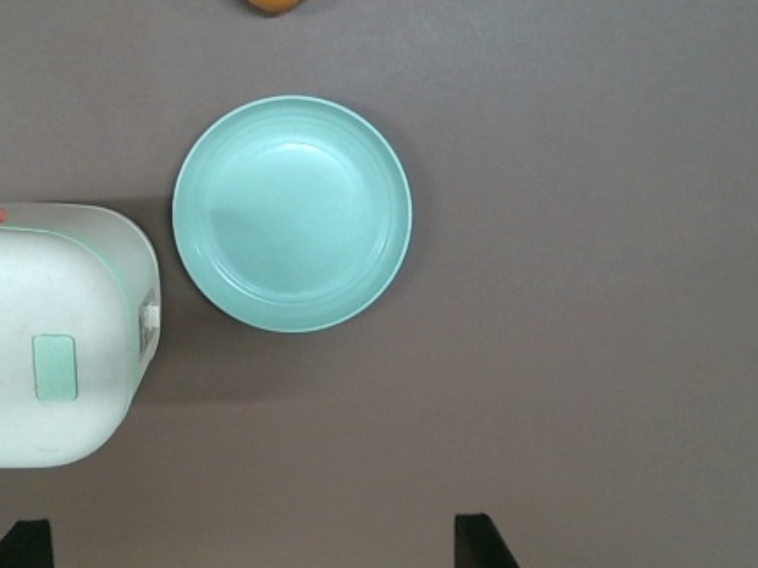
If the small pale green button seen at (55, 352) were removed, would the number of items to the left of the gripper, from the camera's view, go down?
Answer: yes
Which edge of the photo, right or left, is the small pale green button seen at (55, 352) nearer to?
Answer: left
